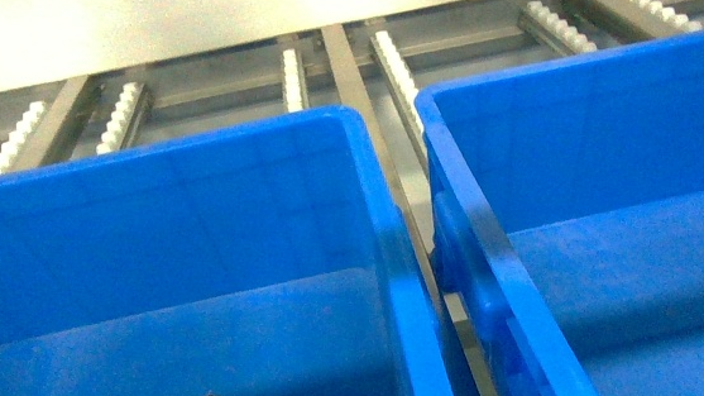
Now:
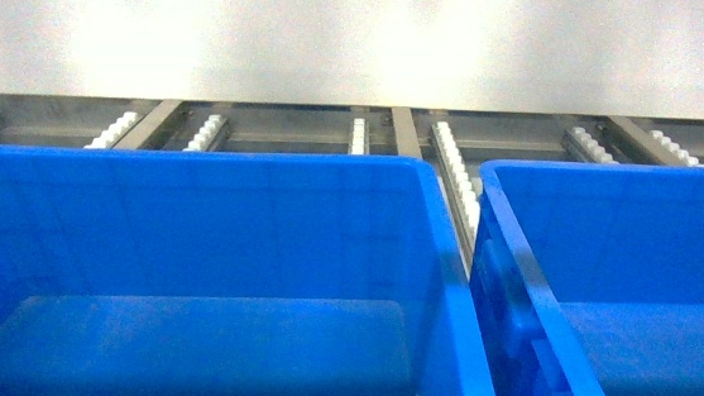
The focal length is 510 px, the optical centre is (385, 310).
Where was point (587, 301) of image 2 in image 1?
[571, 218]
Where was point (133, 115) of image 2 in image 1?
[40, 105]
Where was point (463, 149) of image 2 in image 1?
[410, 59]
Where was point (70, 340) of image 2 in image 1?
[18, 395]
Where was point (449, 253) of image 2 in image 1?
[389, 232]
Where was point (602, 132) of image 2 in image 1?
[561, 1]
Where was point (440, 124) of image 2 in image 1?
[379, 35]
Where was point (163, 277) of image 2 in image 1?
[99, 302]
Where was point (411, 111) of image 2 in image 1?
[343, 28]
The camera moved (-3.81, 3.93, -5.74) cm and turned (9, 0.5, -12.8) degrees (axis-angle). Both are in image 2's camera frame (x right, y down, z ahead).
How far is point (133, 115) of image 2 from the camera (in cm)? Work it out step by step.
Match in image 1: (40, 105)
Lens distortion: small
With the camera's turn undone = (40, 105) rotated by (-9, -0.5, 12.8) degrees = (97, 125)
Disparity in x = 97 - 133 = -36 px
Pixels from centre = 97 - 385 = -288 px
Depth = (focal length * move right - pixels from centre * move ahead) / disparity = (510 * (-3.81) - (-288) * (-5.74)) / (-36) = (-1943.1 - 1653.12) / (-36) = -3596.22 / (-36) = 99.9 cm
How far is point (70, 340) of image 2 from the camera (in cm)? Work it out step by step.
Match in image 1: (18, 395)
Lens distortion: small
With the camera's turn undone = (18, 395) rotated by (-9, -0.5, 12.8) degrees = (-18, 392)
Disparity in x = -18 - 70 = -88 px
Pixels from centre = -18 - 385 = -403 px
Depth = (focal length * move right - pixels from centre * move ahead) / disparity = (510 * (-3.81) - (-403) * (-5.74)) / (-88) = (-1943.1 - 2313.22) / (-88) = -4256.32 / (-88) = 48.4 cm
